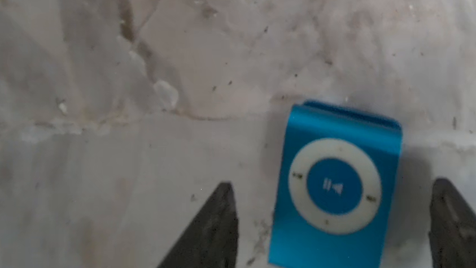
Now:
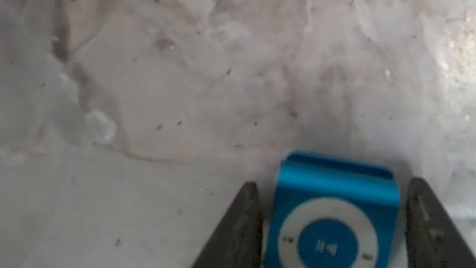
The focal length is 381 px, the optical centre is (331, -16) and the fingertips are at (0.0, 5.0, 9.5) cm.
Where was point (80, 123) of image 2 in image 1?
[150, 93]
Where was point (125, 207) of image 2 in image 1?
[195, 165]
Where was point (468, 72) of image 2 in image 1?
out of view
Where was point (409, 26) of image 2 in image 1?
out of view
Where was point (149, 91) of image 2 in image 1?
[201, 57]
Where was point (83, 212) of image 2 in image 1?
[161, 173]
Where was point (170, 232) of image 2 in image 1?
[234, 184]
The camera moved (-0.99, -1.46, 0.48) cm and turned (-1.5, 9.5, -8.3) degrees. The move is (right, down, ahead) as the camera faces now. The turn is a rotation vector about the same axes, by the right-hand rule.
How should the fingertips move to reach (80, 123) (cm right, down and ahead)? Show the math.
Match in image 1: (150, 93)
Lens distortion: small
Corrected for the turn = (150, 93) rotated by (1.5, -9.5, 8.3) degrees = (52, 58)
Parallax in y = 58 - 123 = -65 px
Pixels from centre = 58 - (-16) = 74 px
Depth = (focal length * move down - pixels from centre * move ahead) / parallax = (381 * (-1.46) - 74 * 0.48) / (-65) = (-556.26 - 35.52) / (-65) = -591.78 / (-65) = 9.1 cm
Right of the camera: about -6.0 cm
Down from the camera: about 3.1 cm
Offset = (right, down, depth) - fingertips = (-6.0, 3.1, 9.1) - (0.0, 5.0, 9.5) = (-6.0, -1.9, -0.4) cm
Would closing now pinch that exact spot? no
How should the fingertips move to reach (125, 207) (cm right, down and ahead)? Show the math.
Match in image 1: (195, 165)
Lens distortion: small
Corrected for the turn = (195, 165) rotated by (1.5, -9.5, 8.3) degrees = (94, 140)
Parallax in y = 140 - 207 = -67 px
Pixels from centre = 140 - (-16) = 156 px
Depth = (focal length * move down - pixels from centre * move ahead) / parallax = (381 * (-1.46) - 156 * 0.48) / (-67) = (-556.26 - 74.88) / (-67) = -631.14 / (-67) = 9.4 cm
Right of the camera: about -5.1 cm
Down from the camera: about 5.1 cm
Offset = (right, down, depth) - fingertips = (-5.1, 5.1, 9.4) - (0.0, 5.0, 9.5) = (-5.1, 0.1, -0.1) cm
Would closing now pinch that exact spot? no
